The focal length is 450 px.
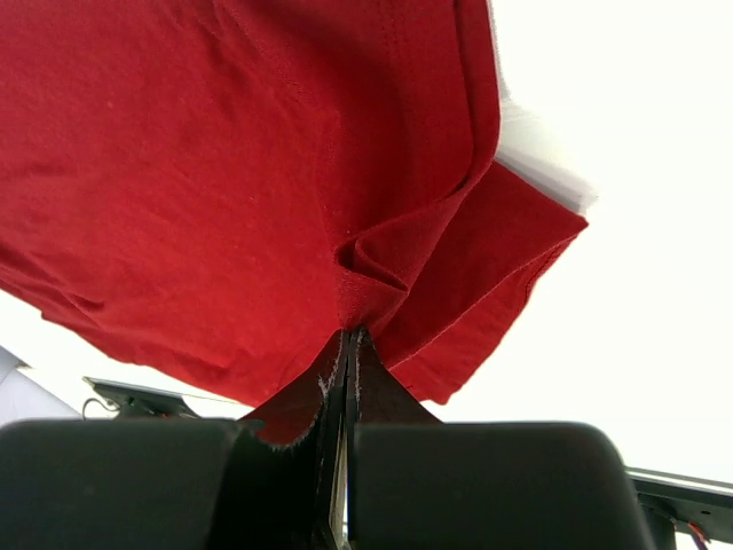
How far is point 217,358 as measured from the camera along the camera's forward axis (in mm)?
398

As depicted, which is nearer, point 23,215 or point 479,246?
point 479,246

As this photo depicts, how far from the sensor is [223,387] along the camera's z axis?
42.2 cm

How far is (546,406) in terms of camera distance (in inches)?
12.62

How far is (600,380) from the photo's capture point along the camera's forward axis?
0.926ft

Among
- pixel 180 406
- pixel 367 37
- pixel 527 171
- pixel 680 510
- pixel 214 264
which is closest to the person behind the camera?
pixel 367 37

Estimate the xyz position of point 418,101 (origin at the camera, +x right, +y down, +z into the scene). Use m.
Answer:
(0.019, -0.066, 0.170)

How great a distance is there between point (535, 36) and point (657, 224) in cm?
9.6

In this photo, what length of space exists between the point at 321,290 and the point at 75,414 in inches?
31.90

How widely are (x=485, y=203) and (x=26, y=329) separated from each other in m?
0.627

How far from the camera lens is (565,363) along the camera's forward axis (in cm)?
27.9

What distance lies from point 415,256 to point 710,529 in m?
0.388

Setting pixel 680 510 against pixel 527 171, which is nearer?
pixel 527 171

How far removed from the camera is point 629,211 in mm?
190

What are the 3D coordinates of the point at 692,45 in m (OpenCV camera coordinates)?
(0.102, -0.073, 0.141)

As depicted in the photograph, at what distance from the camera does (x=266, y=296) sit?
1.007 ft

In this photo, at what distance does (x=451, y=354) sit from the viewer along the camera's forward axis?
0.892ft
